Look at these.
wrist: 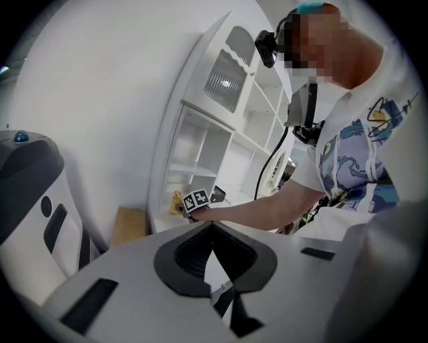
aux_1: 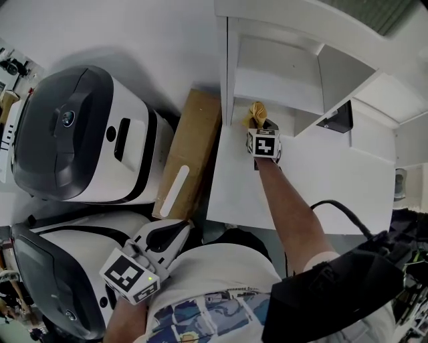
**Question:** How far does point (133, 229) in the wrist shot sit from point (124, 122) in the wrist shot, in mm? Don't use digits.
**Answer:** five hundred seventeen millimetres

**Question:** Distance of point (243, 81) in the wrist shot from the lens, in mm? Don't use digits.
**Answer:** three hundred eighty-one millimetres

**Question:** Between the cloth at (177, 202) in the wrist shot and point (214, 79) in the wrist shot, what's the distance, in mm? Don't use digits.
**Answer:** five hundred sixty millimetres

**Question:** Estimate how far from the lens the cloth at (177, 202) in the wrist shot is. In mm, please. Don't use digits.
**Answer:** four hundred seventy-four millimetres

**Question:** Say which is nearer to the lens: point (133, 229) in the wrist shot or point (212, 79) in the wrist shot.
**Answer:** point (212, 79) in the wrist shot

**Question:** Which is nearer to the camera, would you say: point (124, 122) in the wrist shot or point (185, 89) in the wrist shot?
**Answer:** point (185, 89) in the wrist shot

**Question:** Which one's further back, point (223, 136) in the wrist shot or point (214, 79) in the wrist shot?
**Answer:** point (223, 136) in the wrist shot

